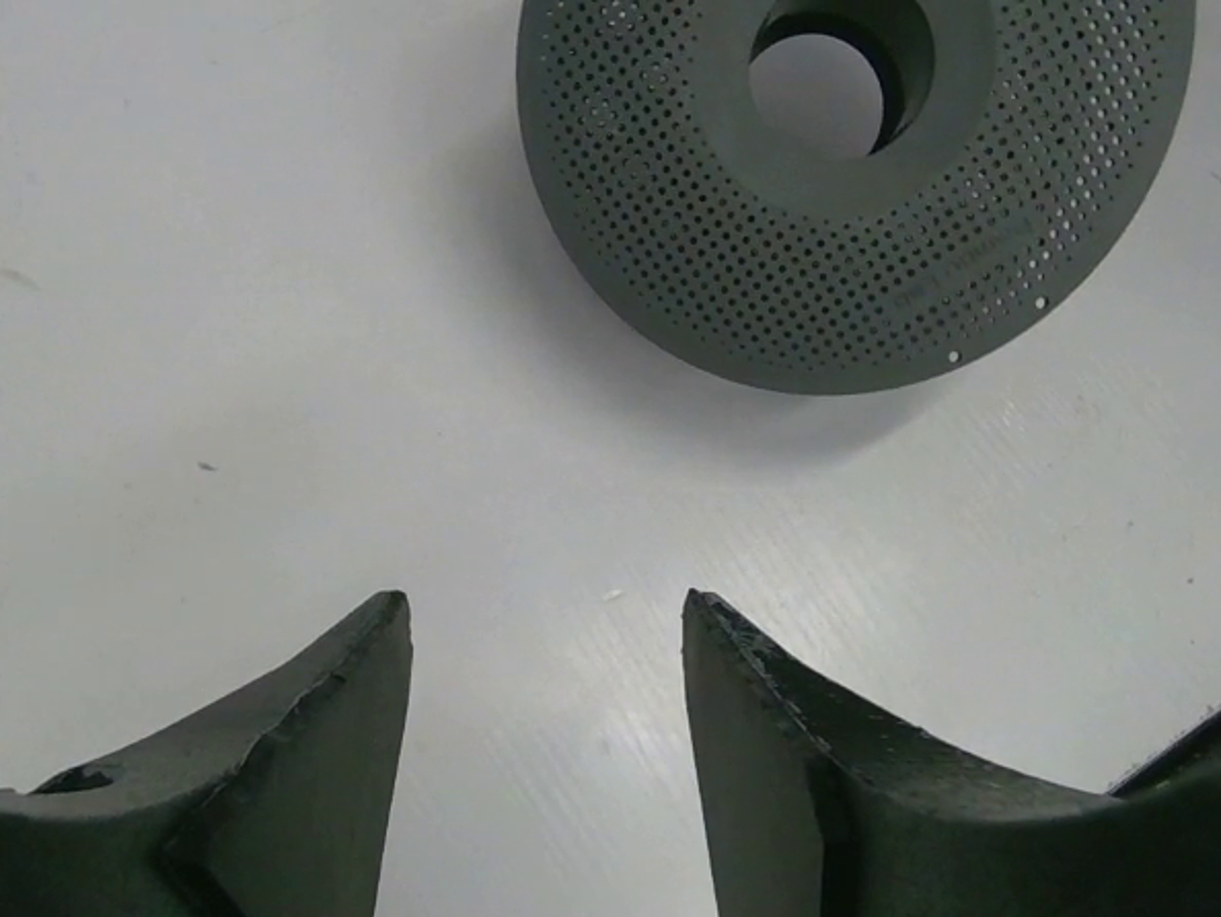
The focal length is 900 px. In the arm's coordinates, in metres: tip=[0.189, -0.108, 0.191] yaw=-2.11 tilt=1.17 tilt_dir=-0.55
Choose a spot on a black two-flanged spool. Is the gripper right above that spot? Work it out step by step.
Black two-flanged spool: pixel (825, 276)
Where the gripper would land: (547, 697)
Error right in the picture ≈ 0.084 m
Error up in the picture ≈ 0.123 m
Picture right, in the arm's axes = (cos(yaw), sin(yaw)) = (cos(-2.11), sin(-2.11)) = (-0.513, -0.858)
Picture up, in the arm's axes = (-sin(yaw), cos(yaw)) = (0.858, -0.513)
Move = error right × picture right + error up × picture up = 0.084 × (-0.513, -0.858) + 0.123 × (0.858, -0.513) = (0.062, -0.135) m
Target = tip + move = (0.189, -0.108) + (0.062, -0.135) = (0.251, -0.243) m
Distance to move = √(0.062² + (-0.135)²) = 0.149 m
Lined up (within 0.02 m)? 0.149 ≥ 0.02, so no
